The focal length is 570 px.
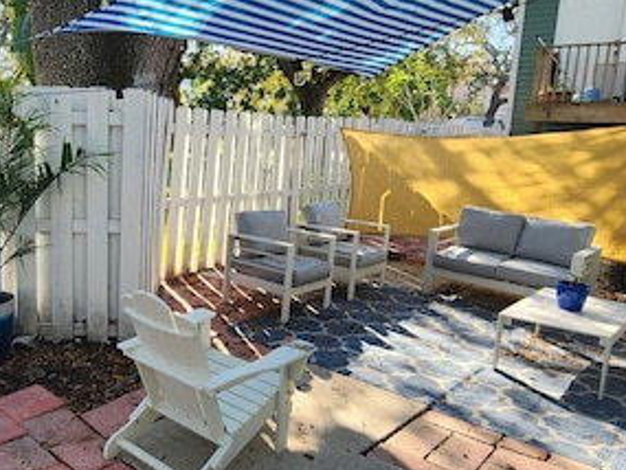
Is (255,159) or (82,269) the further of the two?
(255,159)

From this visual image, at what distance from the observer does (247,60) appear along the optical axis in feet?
50.3

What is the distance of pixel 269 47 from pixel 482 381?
3.16m

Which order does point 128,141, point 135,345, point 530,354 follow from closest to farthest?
point 135,345, point 128,141, point 530,354

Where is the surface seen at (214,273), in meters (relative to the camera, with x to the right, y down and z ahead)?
(-1.07, 0.41, 6.02)

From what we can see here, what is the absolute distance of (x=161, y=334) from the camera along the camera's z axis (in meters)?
2.46

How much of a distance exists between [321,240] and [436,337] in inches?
61.7

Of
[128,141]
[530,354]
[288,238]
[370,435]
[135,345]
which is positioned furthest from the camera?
[288,238]

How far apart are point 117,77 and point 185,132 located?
88 centimetres

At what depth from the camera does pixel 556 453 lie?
326 centimetres

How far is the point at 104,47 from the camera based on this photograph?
5097mm

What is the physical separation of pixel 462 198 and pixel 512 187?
56cm

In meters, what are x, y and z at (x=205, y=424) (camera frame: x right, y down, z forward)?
(-0.49, 0.85, 2.55)

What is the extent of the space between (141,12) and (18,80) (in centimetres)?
97

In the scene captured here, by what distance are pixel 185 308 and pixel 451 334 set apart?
2128 mm

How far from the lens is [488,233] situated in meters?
6.15

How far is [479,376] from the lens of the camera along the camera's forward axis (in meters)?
4.11

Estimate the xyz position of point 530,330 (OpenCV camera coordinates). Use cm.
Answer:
(164, 75, 513)

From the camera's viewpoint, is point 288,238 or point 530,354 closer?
point 530,354

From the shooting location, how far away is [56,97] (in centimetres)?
358

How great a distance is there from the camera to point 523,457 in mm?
3161

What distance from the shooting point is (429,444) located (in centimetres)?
315

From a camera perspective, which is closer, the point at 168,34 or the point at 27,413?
the point at 27,413
